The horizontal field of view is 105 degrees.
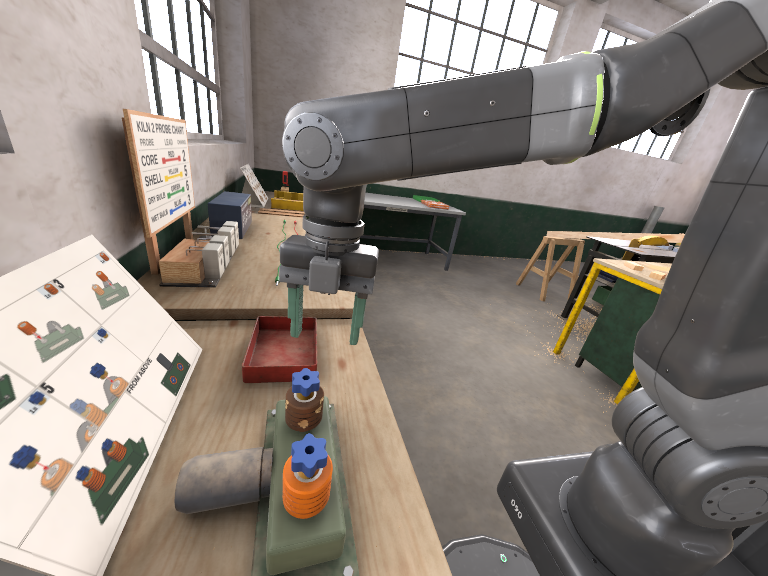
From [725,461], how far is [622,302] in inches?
85.00

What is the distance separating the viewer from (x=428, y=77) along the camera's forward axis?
382.5cm

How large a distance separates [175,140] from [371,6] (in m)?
3.407

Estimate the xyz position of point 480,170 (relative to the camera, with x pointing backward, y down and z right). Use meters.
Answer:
(-4.320, -1.729, 1.420)

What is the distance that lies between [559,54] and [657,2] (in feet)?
5.021

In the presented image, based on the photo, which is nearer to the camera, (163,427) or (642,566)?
(642,566)

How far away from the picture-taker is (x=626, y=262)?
206.8 cm

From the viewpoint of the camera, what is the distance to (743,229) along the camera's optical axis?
23.9cm

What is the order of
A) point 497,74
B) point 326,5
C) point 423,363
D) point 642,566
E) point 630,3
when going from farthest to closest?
point 630,3 > point 326,5 > point 423,363 > point 642,566 > point 497,74

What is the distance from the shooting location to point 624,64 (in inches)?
7.43

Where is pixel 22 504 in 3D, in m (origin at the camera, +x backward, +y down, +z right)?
(-0.291, 0.215, -0.359)

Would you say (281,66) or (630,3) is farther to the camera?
(630,3)

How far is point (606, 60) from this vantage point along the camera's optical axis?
0.196 metres

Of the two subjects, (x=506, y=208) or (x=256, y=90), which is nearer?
(x=256, y=90)

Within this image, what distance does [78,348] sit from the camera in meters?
0.412

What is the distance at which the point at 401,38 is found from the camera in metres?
3.568

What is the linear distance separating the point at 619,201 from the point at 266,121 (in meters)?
5.896

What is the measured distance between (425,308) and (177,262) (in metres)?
2.280

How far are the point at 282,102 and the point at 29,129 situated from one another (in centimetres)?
339.3

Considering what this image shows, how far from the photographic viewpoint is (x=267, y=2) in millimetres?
2956

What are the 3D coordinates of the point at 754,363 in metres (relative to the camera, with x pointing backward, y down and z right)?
(-0.257, 0.066, 0.325)

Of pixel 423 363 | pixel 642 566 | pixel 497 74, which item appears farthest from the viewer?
pixel 423 363

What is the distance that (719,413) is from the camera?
27.7 cm
